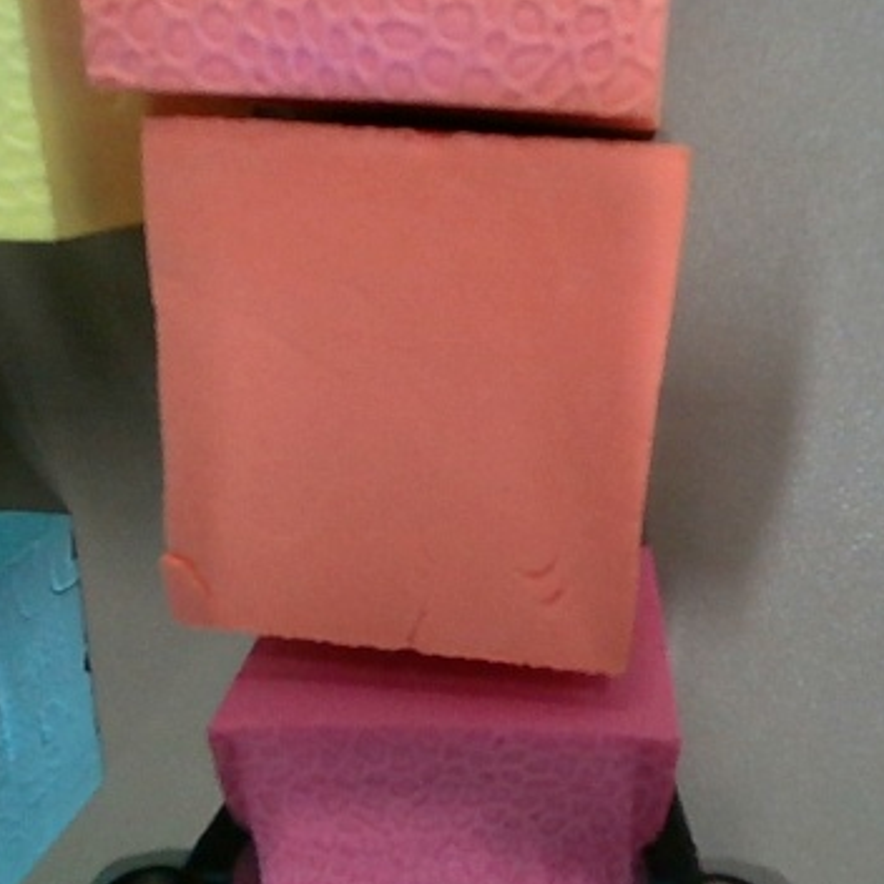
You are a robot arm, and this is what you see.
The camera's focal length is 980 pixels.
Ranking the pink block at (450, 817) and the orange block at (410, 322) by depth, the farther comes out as the pink block.
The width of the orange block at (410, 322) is 6 centimeters.
